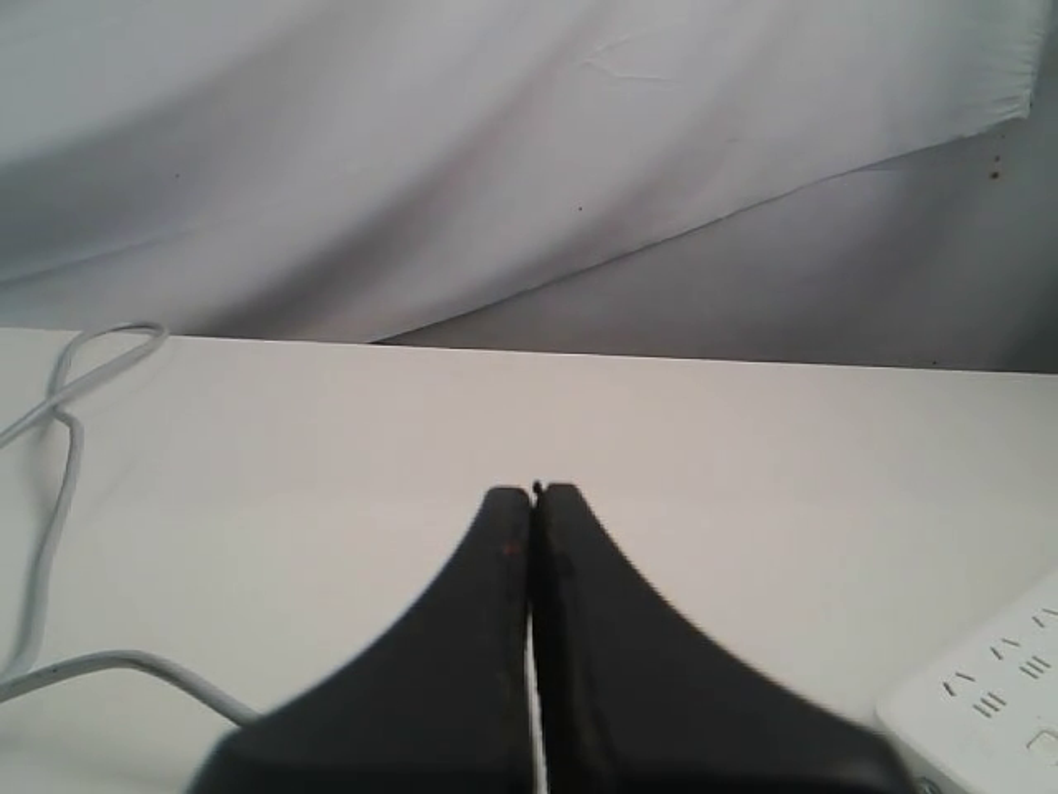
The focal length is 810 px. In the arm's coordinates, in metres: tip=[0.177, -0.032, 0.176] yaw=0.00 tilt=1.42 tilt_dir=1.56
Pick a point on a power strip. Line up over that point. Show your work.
Power strip: at (991, 717)
Spot straight below the gripper: below the image
Error right in the image ≈ 0.217 m
Error up in the image ≈ 0.142 m
Image right, in the arm's axes = (cos(yaw), sin(yaw)) = (cos(0.00), sin(0.00)) = (1.000, 0.000)
Image up, in the arm's axes = (-sin(yaw), cos(yaw)) = (0.000, 1.000)
Move = error right * image right + error up * image up = 0.217 * (1.000, 0.000) + 0.142 * (0.000, 1.000) = (0.217, 0.142) m
New position = tip + move = (0.177, -0.032) + (0.217, 0.142) = (0.394, 0.110) m
Length of the move = sqrt(0.217^2 + 0.142^2) = 0.259 m
Lined up to begin with (within 0.02 m)? 0.259 >= 0.02, so no
